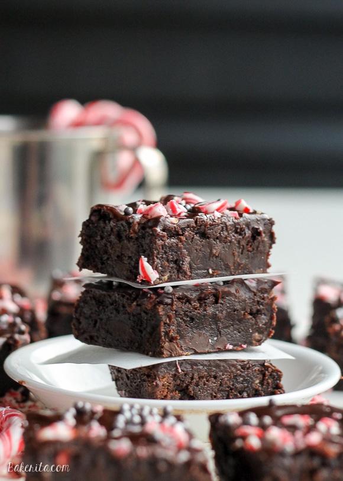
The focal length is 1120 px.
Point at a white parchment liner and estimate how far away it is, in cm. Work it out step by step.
Position in the image: (146, 360)
Edges: (41, 362), (290, 355)
Size in the image = √((290 - 41)² + (362 - 355)²) = 249 px
Physical size ≈ 7.6 cm
Depth = focal length · physical size / size in the image = 1120 · 7.6 / 249 = 34.2 cm
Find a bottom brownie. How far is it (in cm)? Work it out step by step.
Position in the image: (198, 380)
Edges: (113, 380), (281, 377)
Size in the image = √((281 - 113)² + (380 - 377)²) = 168 px
Physical size ≈ 5.1 cm
Depth = focal length · physical size / size in the image = 1120 · 5.1 / 168 = 34.0 cm
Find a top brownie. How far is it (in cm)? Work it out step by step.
Position in the image: (175, 240)
Edges: (81, 242), (274, 238)
Size in the image = √((274 - 81)² + (242 - 238)²) = 193 px
Physical size ≈ 5.8 cm
Depth = focal length · physical size / size in the image = 1120 · 5.8 / 193 = 33.7 cm
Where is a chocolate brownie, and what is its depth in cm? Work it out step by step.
Position in the image: (175, 316)
Edges: (73, 321), (273, 314)
Size in the image = √((273 - 73)² + (321 - 314)²) = 200 px
Physical size ≈ 6.0 cm
Depth = focal length · physical size / size in the image = 1120 · 6.0 / 200 = 33.6 cm
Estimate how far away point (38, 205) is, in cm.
46.5
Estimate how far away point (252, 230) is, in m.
0.342
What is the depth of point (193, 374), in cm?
33.4
